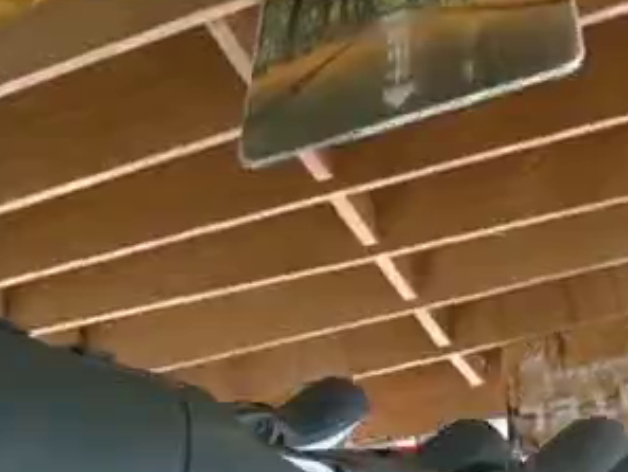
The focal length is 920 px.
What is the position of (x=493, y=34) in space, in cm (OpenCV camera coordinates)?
(2.7, -3.0, 13.5)

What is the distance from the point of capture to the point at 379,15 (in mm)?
151

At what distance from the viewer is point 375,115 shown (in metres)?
0.138

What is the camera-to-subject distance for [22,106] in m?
0.225

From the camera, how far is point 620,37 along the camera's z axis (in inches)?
7.55

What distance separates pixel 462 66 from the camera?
0.442 feet

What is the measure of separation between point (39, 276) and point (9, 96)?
0.044m

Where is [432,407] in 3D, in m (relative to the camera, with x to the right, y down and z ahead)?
(0.038, 0.054, 0.286)

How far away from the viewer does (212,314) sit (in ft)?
0.867

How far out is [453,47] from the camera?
5.43 inches

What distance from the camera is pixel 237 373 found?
285 mm

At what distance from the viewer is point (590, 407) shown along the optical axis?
0.233 metres

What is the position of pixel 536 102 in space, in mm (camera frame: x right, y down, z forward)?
(48, -29, 194)
